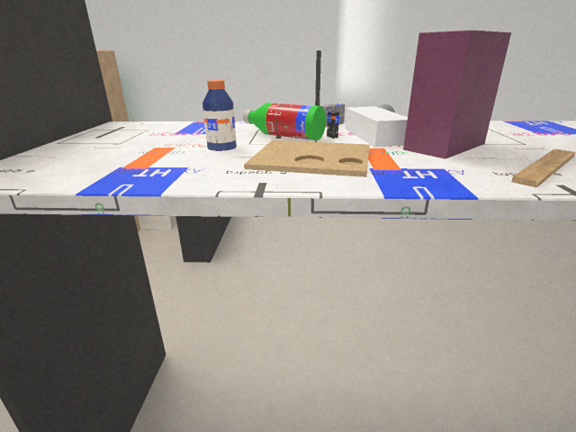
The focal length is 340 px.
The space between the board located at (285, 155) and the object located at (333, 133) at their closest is 0.07 m.
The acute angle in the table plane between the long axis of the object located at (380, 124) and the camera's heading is 10°.
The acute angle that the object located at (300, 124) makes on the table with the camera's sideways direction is 30°.
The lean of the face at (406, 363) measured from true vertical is 90°.
